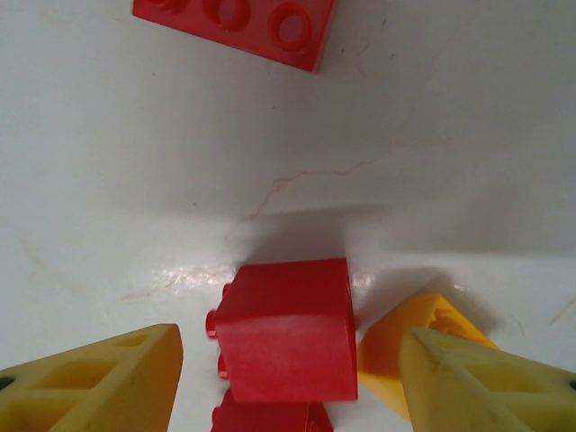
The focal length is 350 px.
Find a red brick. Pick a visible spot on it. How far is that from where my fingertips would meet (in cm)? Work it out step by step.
Where the fingertips would meet: at (291, 342), depth ~ 9.4 cm
Red brick: at (283, 360), depth ~ 10.2 cm
Forward = object depth - fingertip depth = 10.2 - 9.4 = 0.8 cm
Right of the fingertips ~ -0.2 cm
Down from the fingertips ~ 0.8 cm
Distance = sqrt(forward**2 + right**2 + down**2) = sqrt(0.8**2 + (-0.2)**2 + 0.8**2) = 1.1 cm
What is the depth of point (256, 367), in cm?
10.5
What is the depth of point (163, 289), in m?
0.138
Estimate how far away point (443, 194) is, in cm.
10.9
